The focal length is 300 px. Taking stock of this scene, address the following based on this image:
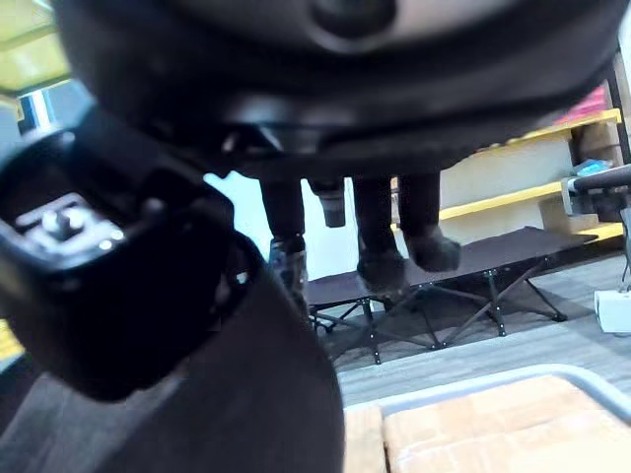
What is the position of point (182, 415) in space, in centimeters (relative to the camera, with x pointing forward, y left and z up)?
(6.5, 3.0, -3.8)

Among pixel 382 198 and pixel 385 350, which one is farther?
pixel 385 350

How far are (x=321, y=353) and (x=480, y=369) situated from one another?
1.42 metres

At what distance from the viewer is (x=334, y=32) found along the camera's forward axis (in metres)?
0.04

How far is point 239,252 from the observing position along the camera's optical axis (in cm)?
7.1

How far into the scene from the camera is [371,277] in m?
0.12

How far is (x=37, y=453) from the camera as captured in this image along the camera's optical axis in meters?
0.08

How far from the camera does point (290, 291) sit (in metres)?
0.11

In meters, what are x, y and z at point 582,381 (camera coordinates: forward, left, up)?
(0.341, -0.300, -0.160)

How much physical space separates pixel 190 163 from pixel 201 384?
0.05 metres

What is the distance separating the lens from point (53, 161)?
5.7cm

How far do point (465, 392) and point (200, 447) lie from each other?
1.271ft

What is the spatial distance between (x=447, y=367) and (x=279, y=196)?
1435mm

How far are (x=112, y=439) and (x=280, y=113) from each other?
0.269ft

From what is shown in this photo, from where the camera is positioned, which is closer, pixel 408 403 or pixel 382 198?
pixel 382 198

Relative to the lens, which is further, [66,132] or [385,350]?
[385,350]

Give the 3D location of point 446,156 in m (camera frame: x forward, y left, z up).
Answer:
(0.065, -0.027, 0.019)

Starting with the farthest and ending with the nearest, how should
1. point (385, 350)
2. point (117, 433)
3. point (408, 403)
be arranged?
point (385, 350) → point (408, 403) → point (117, 433)

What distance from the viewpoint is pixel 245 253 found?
0.238 feet

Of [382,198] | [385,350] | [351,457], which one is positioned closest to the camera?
[382,198]

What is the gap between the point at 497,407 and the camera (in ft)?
1.11

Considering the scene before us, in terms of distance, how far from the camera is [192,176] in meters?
0.06
